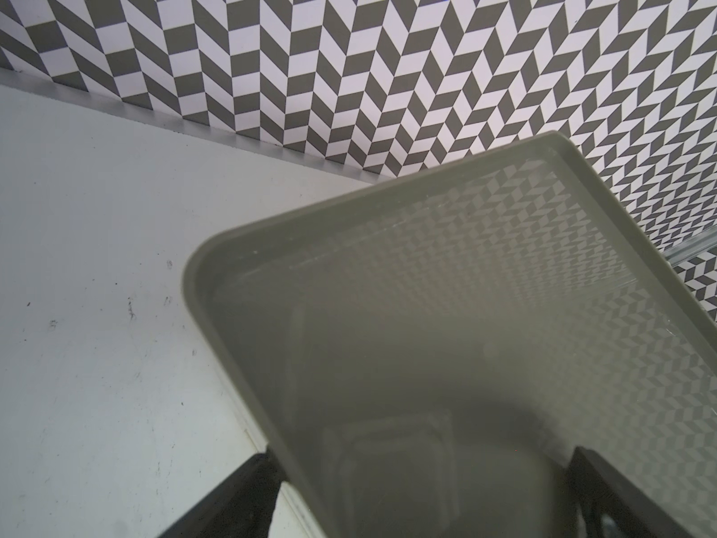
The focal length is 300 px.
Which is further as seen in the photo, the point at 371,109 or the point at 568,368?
the point at 371,109

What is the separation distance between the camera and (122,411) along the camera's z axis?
0.759 feet

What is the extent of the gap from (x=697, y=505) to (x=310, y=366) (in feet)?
0.49

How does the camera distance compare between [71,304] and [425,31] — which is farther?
[425,31]

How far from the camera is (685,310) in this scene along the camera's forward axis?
0.13m

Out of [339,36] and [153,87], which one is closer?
[339,36]

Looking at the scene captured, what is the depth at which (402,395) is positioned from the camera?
3.49 inches

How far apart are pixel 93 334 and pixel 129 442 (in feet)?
0.25

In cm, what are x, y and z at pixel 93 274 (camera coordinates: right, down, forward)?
(-20.0, 0.5, 26.4)

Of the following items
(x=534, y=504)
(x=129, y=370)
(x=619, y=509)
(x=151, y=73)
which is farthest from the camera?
(x=151, y=73)

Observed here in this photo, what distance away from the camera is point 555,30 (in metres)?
0.27

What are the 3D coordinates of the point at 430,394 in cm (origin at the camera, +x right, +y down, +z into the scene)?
(2.3, 3.6, 9.0)

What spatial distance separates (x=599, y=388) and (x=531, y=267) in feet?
0.16

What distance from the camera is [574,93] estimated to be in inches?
12.70

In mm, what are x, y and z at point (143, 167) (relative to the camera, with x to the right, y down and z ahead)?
(-198, -88, 319)

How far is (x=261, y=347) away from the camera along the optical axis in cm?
8.8

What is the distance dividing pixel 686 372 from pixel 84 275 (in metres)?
0.38

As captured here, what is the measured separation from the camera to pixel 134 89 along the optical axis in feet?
1.09

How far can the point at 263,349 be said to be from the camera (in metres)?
0.09

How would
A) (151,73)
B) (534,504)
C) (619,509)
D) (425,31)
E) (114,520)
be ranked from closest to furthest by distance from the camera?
(619,509), (534,504), (114,520), (425,31), (151,73)

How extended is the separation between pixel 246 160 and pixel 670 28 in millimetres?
457

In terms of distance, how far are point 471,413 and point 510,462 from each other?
0.02m

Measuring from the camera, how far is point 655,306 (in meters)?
0.12
